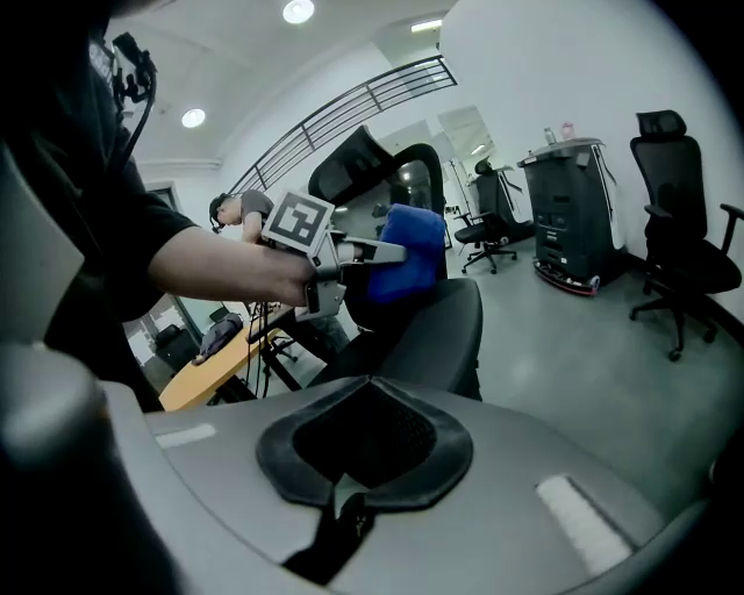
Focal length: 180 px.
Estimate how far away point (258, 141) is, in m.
2.917
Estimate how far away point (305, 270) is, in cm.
19.7
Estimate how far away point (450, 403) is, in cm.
6.8
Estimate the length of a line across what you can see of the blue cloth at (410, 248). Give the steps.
True size ≈ 13.7 cm
Edge pixels: (397, 298), (421, 210)
Apparent size = √((421 - 397)² + (298 - 210)²) = 91 px
